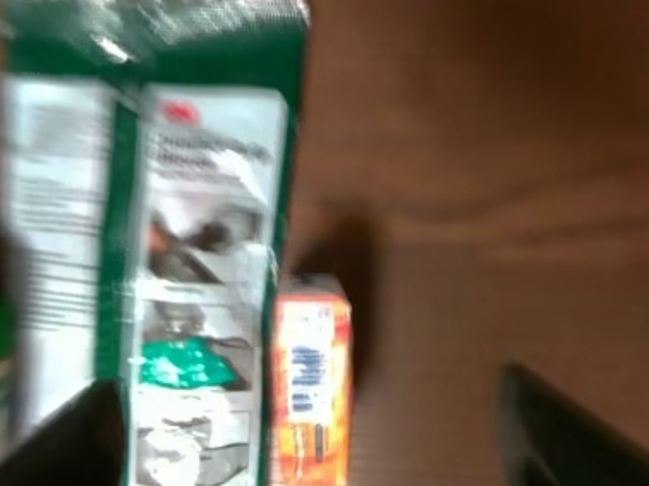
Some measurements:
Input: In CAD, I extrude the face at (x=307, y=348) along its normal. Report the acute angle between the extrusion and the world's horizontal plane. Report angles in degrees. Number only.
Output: 88
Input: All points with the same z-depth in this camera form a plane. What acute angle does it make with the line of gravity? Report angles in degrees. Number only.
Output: 84
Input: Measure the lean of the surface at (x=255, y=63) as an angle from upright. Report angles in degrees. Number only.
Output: 79
